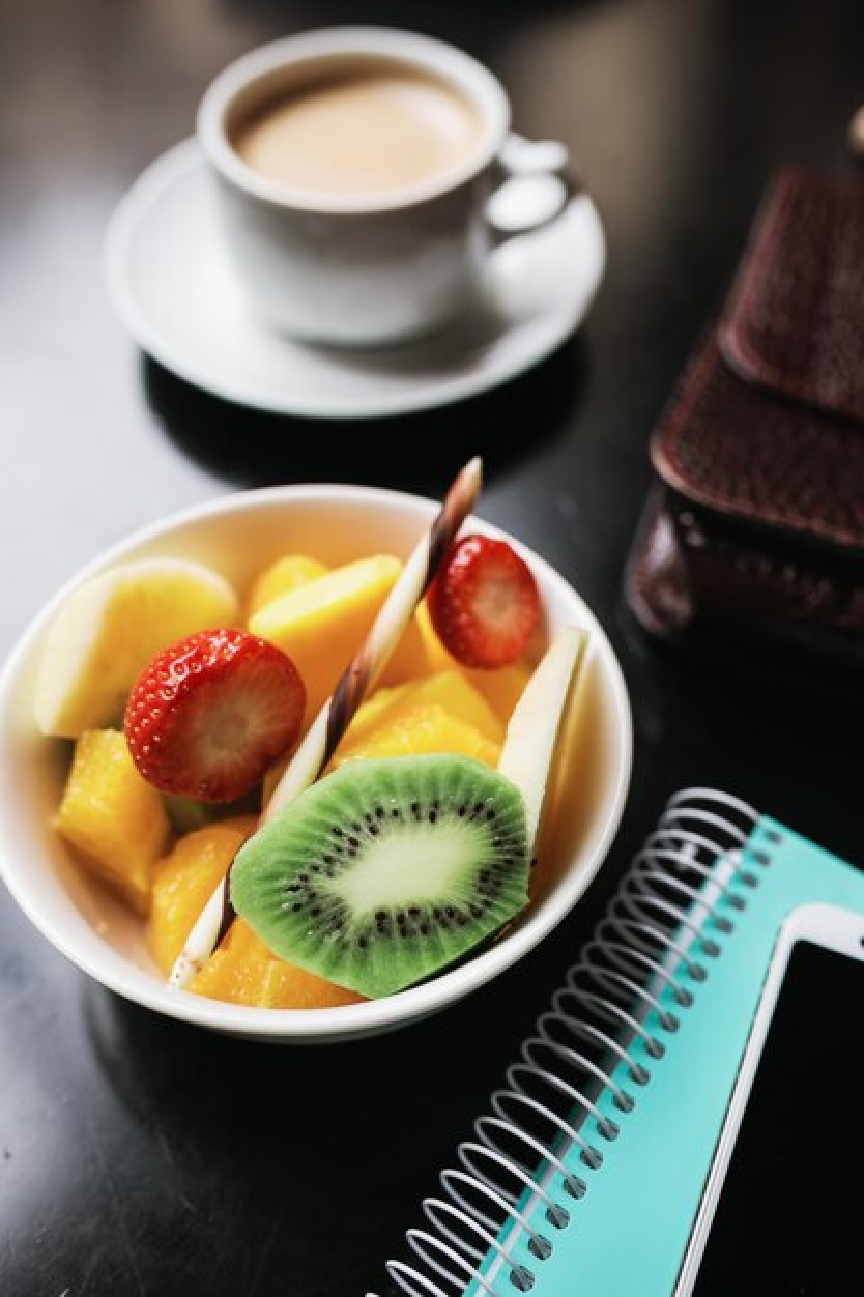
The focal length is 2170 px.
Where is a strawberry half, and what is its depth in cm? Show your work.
Position in the image: (214, 713)
Endpoints: (139, 769), (289, 657)
Apparent span = √((289 − 139)² + (769 − 657)²) = 187 px
Actual span ≈ 3.7 cm
Distance = focal length × actual span / apparent span = 2170 × 3.7 / 187 = 42.9 cm
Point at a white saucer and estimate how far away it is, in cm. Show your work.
Position in the image: (330, 380)
Endpoints: (110, 289), (570, 330)
Apparent span = √((570 − 110)² + (330 − 289)²) = 462 px
Actual span ≈ 12.3 cm
Distance = focal length × actual span / apparent span = 2170 × 12.3 / 462 = 57.8 cm
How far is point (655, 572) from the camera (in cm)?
52.5
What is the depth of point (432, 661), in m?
0.463
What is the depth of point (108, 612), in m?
0.439
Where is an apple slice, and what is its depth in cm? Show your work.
Position in the image: (541, 724)
Endpoints: (529, 846), (566, 626)
Apparent span = √((566 − 529)² + (846 − 626)²) = 223 px
Actual span ≈ 4.4 cm
Distance = focal length × actual span / apparent span = 2170 × 4.4 / 223 = 42.8 cm
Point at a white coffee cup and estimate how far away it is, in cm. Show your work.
Position in the image: (367, 231)
Endpoints: (218, 181), (558, 214)
Apparent span = √((558 − 218)² + (214 − 181)²) = 342 px
Actual span ≈ 8.6 cm
Distance = focal length × actual span / apparent span = 2170 × 8.6 / 342 = 54.6 cm
